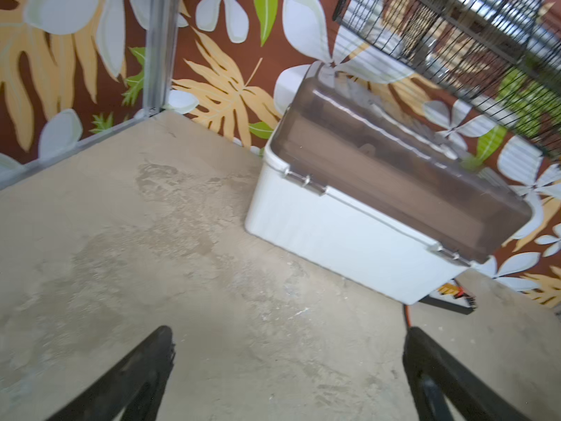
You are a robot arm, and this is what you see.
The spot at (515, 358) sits forty-two centimetres from the camera.
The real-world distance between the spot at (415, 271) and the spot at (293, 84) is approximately forty centimetres.
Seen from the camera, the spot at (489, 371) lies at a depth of thirty-eight centimetres.
